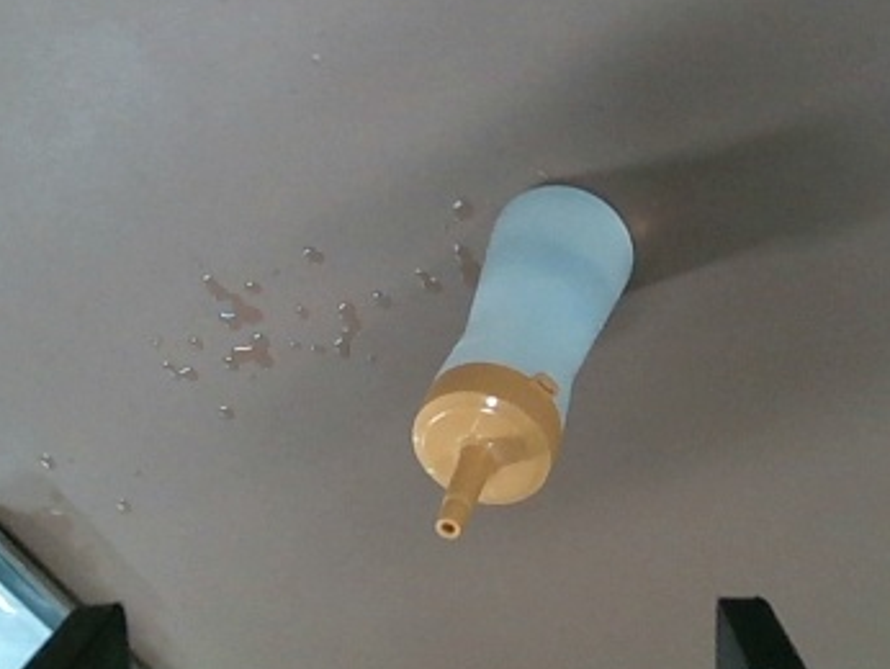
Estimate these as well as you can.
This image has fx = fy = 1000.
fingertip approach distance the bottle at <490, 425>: 192 millimeters
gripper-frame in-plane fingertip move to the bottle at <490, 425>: right 12 millimeters, then down 25 millimeters
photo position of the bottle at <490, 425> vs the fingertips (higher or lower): higher
